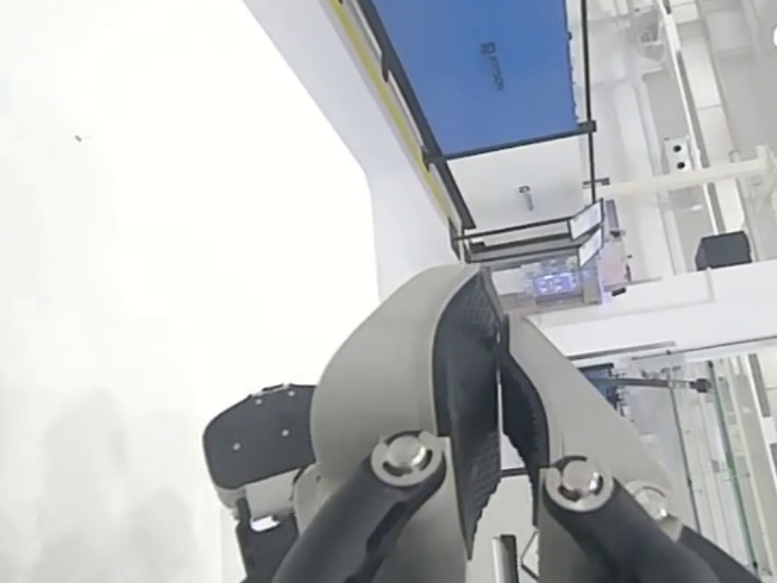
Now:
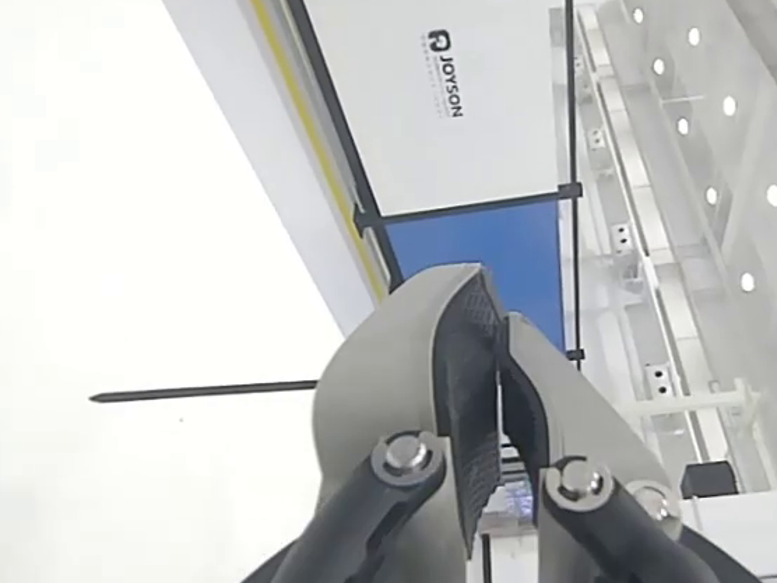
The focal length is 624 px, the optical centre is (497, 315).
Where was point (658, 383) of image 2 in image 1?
[677, 158]
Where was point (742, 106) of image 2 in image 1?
out of view
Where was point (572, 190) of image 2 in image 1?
out of view
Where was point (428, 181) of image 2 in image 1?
out of view
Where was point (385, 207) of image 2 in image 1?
out of view
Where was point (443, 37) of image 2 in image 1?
out of view
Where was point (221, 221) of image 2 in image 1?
out of view
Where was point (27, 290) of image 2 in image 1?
out of view
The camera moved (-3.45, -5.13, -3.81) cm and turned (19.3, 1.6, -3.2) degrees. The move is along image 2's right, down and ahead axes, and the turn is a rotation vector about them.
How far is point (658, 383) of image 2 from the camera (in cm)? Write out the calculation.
Match in image 1: (677, 158)
Lens distortion: small
With the camera's turn undone = (677, 158) rotated by (-19.3, -1.6, 3.2) degrees = (657, 381)
Disparity in y = 381 - 383 = -2 px, too small to triangulate
Depth by eye: about 529.3 cm
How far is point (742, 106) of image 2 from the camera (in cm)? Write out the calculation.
Match in image 1: out of view, so can't triangulate
Depth by eye: about 549.9 cm
